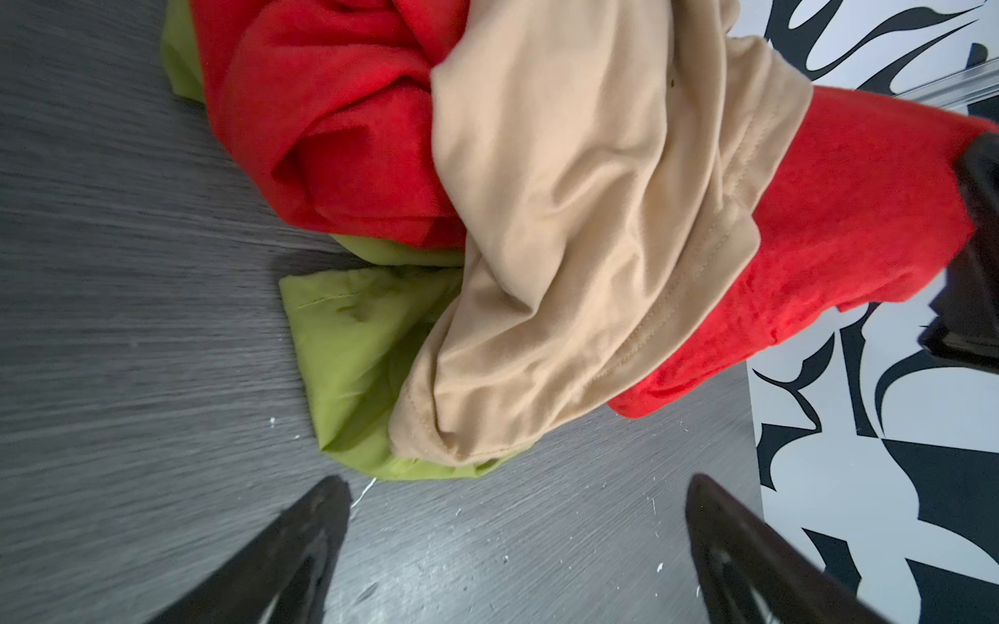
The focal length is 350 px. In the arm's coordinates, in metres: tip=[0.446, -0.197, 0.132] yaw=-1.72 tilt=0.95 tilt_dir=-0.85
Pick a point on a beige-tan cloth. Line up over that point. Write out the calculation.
Beige-tan cloth: pixel (615, 122)
Where the gripper would land: (369, 451)
Gap right in the image: about 0.045 m
Gap up in the image: about 0.123 m
Image right, in the arm's axes = (cos(yaw), sin(yaw)) = (cos(-1.72), sin(-1.72)) = (-0.149, -0.989)
Image up, in the arm's axes = (-sin(yaw), cos(yaw)) = (0.989, -0.149)
Move = gap right * image right + gap up * image up = 0.045 * (-0.149, -0.989) + 0.123 * (0.989, -0.149) = (0.115, -0.063) m
Goal = tip + move = (0.446, -0.197) + (0.115, -0.063) = (0.561, -0.260) m
Distance to move = sqrt(0.115^2 + (-0.063)^2) = 0.131 m
Lined up before moving (within 0.02 m)? 0.131 >= 0.02, so no
